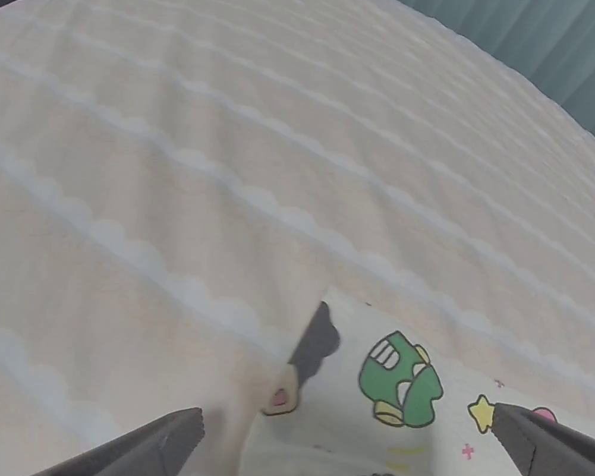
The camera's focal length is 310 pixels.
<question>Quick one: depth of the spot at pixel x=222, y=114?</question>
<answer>I'd say 23.5 centimetres.</answer>
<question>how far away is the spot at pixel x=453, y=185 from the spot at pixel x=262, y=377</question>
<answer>Looks like 23.9 centimetres.</answer>
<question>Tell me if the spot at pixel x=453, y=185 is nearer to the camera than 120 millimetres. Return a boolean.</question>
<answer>False</answer>
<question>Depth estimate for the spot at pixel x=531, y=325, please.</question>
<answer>19.1 centimetres from the camera.</answer>
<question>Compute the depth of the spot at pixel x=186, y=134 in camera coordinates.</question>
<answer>About 21.4 centimetres from the camera.</answer>
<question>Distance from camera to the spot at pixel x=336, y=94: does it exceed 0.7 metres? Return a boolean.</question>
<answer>False</answer>
